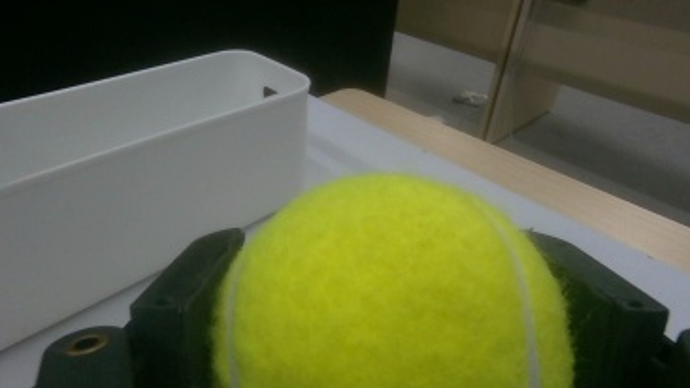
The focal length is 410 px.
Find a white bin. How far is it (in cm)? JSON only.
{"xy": [112, 189], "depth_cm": 21.2}
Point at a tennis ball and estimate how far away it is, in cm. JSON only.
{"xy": [394, 315], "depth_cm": 5.1}
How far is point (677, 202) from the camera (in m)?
1.49
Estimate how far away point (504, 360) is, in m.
0.05
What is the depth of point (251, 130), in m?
0.25
